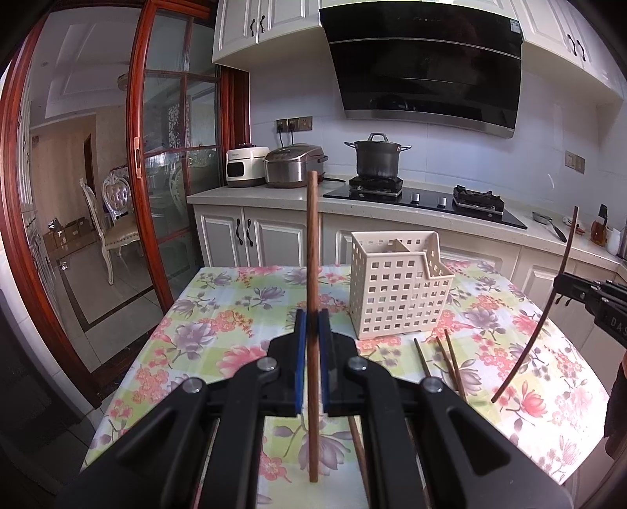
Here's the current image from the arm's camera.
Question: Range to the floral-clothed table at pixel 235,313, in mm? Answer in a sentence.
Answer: The range from the camera to the floral-clothed table at pixel 235,313 is 418 millimeters.

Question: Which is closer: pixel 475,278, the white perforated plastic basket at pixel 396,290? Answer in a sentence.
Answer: Of pixel 475,278 and the white perforated plastic basket at pixel 396,290, the camera is closer to the white perforated plastic basket at pixel 396,290.

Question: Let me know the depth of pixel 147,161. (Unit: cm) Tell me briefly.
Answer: The distance between the lens and pixel 147,161 is 100.9 centimeters.

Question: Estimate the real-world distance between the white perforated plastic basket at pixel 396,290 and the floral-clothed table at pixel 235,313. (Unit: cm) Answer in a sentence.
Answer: Going straight from the white perforated plastic basket at pixel 396,290 to the floral-clothed table at pixel 235,313 covers 28.1 centimeters.

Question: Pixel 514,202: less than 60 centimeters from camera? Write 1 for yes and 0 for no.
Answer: 0

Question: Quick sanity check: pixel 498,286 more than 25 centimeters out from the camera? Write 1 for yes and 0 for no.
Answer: 1

